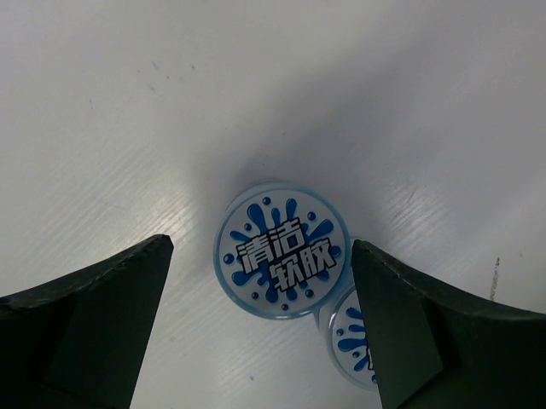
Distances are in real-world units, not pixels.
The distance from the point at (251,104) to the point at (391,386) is 16.9 cm.
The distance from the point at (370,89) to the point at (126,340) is 19.2 cm.
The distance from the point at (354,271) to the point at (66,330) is 10.6 cm.
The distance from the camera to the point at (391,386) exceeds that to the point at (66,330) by 2.2 cm.
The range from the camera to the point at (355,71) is 21.1 cm.
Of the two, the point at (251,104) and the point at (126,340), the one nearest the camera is the point at (126,340).
